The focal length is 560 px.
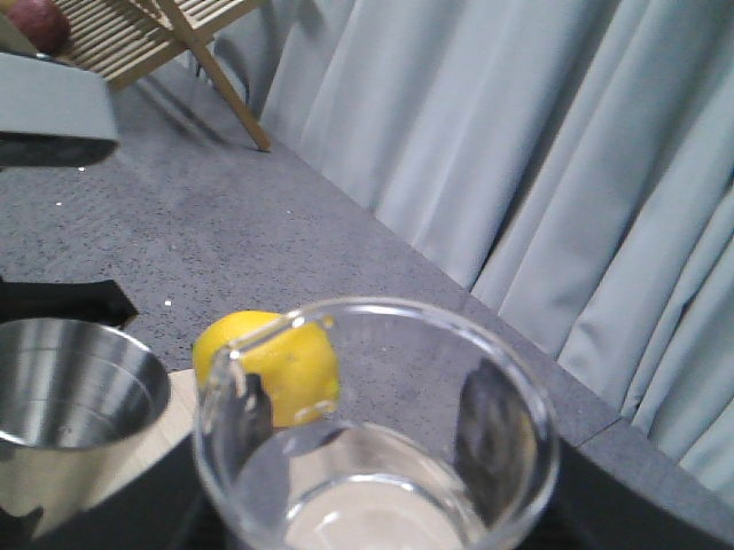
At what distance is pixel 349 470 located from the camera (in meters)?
0.105

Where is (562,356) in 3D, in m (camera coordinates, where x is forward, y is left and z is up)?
(0.608, -0.206, -0.102)

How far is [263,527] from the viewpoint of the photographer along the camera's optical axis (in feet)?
0.266

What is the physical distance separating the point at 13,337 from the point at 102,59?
2.212ft

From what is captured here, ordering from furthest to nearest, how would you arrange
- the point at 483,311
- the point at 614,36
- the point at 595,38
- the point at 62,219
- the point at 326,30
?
the point at 326,30, the point at 483,311, the point at 595,38, the point at 614,36, the point at 62,219

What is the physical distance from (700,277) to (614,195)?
0.373 feet

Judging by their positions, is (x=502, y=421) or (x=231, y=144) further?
(x=231, y=144)

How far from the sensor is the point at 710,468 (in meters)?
0.506

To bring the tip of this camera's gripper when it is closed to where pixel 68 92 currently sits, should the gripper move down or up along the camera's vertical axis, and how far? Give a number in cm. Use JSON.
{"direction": "up", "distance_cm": 7.6}

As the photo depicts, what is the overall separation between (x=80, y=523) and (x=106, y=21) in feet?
2.824

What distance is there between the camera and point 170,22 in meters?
0.671

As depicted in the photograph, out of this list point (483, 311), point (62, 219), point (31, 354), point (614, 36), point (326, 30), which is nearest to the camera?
point (31, 354)

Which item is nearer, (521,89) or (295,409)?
(295,409)

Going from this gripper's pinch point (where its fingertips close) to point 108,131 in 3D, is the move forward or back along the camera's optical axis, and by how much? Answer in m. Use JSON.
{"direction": "forward", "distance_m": 0.040}

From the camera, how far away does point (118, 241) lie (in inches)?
19.54

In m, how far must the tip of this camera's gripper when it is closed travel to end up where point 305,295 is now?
0.420

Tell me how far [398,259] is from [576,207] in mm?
213

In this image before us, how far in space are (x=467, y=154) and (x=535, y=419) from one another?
23.76 inches

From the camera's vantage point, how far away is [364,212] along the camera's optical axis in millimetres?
777

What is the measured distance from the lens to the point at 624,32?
51.9 cm

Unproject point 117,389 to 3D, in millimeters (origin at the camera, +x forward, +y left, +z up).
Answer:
(151, 68, -34)

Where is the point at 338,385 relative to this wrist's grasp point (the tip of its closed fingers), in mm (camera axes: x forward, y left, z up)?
(-19, 6, 10)

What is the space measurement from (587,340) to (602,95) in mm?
244

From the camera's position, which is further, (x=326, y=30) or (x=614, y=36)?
(x=326, y=30)

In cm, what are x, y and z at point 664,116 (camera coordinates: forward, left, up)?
(53.2, -27.5, 13.7)

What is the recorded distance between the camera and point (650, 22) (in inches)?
19.67

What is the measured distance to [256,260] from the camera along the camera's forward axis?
554mm
